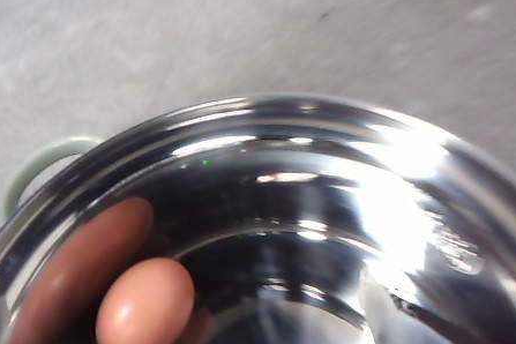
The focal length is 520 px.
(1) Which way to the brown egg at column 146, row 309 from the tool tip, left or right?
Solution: Left.
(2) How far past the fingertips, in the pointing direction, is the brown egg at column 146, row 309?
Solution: 0.085 m.
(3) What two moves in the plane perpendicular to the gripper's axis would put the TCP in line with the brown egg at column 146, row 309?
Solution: Left: 0.020 m, down: 0.060 m.
